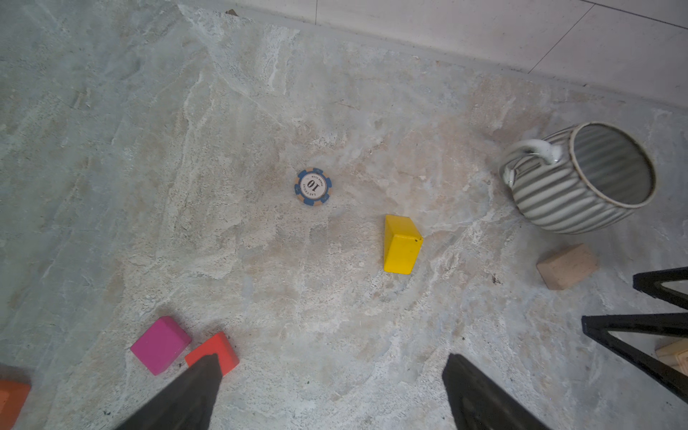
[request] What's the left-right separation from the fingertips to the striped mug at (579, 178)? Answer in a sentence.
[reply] The side offset from the fingertips to the striped mug at (579, 178) works out to 221 millimetres to the right.
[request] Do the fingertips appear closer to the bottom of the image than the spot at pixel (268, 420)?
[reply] No.
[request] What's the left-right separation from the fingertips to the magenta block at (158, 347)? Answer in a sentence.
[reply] The side offset from the fingertips to the magenta block at (158, 347) works out to 137 millimetres to the left.
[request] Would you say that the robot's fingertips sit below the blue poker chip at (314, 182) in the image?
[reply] Yes.
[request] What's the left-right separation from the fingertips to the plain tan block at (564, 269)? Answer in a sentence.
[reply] The side offset from the fingertips to the plain tan block at (564, 269) works out to 255 millimetres to the right.
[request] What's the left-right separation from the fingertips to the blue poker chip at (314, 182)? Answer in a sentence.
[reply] The side offset from the fingertips to the blue poker chip at (314, 182) works out to 17 millimetres to the left.
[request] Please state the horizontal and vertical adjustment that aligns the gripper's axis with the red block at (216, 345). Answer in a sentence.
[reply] Move the gripper 94 millimetres to the left and 82 millimetres down.
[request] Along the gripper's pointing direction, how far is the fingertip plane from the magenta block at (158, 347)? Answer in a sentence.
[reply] Ignoring sideways offset, the magenta block at (158, 347) is ahead of the fingertips along the gripper's pointing direction by 74 millimetres.
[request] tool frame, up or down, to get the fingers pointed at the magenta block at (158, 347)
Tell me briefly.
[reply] You'd move down.
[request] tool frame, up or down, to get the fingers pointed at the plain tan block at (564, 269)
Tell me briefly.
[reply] It's down in the gripper's frame.
